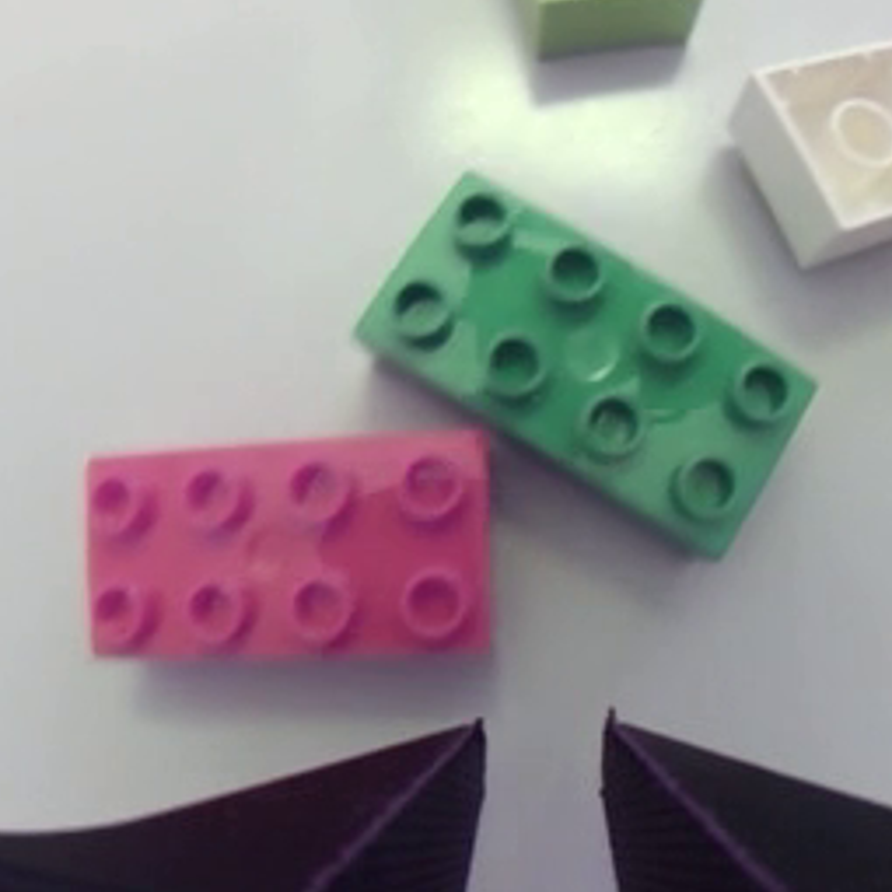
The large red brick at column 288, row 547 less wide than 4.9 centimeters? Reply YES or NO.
YES
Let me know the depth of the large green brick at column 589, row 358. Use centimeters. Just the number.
11.2
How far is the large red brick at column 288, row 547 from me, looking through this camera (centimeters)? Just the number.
10.8
